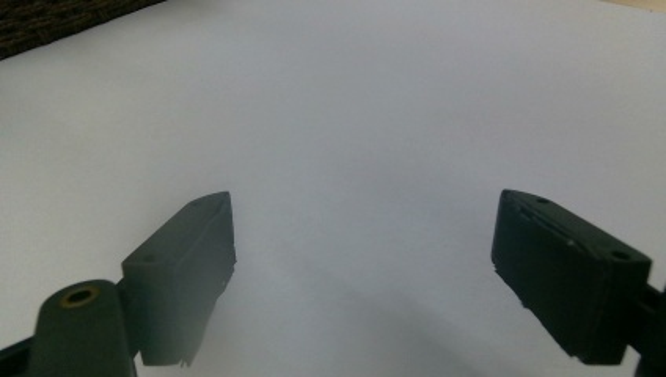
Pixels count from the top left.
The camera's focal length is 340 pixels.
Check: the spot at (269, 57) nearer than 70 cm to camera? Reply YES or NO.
YES

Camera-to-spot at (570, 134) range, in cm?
about 19.7 cm

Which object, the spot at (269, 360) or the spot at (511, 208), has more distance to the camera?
the spot at (269, 360)

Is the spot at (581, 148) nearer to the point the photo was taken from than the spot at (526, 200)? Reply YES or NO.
NO

